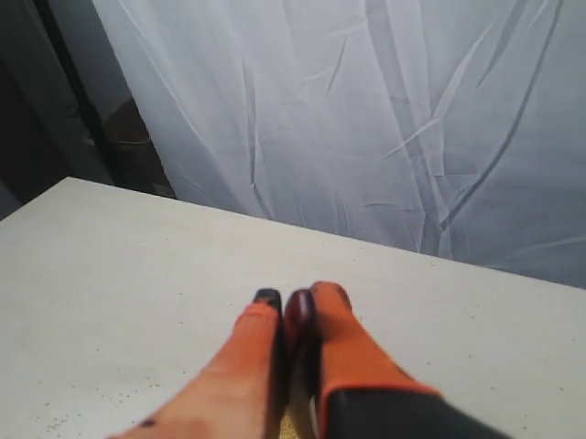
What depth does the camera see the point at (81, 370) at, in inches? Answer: 15.2 inches, roughly.
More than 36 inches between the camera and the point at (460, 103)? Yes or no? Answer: no
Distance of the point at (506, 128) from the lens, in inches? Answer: Approximately 17.1 inches.
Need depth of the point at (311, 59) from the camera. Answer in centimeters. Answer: The depth is 50.8 centimeters.
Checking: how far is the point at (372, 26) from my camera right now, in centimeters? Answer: Depth: 44.7 centimeters.
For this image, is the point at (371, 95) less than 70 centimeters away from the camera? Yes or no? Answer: yes
